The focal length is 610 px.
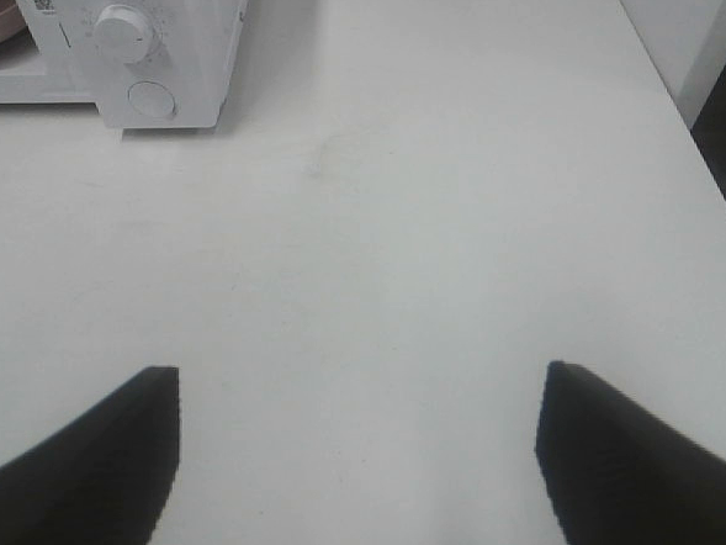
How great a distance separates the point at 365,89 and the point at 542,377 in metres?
0.318

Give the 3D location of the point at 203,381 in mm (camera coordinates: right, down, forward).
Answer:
(-99, 67, 385)

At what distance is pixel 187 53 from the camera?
1.489 feet

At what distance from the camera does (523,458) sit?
1.153ft

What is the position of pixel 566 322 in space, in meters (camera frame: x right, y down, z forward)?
(0.133, 0.032, 0.406)

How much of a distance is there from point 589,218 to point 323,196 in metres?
0.202

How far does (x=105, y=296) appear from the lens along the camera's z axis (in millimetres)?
427

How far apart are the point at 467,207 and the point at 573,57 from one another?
0.232 metres

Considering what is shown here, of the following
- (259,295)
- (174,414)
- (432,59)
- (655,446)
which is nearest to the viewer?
(655,446)

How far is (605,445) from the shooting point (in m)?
0.095

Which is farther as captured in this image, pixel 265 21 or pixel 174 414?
pixel 265 21

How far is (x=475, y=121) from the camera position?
1.754ft

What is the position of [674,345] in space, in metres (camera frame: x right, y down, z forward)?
(0.196, 0.046, 0.393)

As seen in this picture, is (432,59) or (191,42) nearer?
(191,42)

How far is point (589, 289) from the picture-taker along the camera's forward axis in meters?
0.422

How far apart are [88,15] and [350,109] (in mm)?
221

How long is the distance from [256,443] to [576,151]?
34.2 cm

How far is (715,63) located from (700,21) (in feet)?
0.127

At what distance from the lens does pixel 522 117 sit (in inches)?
21.08

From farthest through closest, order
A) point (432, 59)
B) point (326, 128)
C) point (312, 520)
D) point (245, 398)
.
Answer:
point (432, 59) → point (326, 128) → point (245, 398) → point (312, 520)

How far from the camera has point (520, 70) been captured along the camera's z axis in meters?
0.579

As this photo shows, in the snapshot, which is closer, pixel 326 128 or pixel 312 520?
pixel 312 520

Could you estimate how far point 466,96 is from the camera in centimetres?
55.6
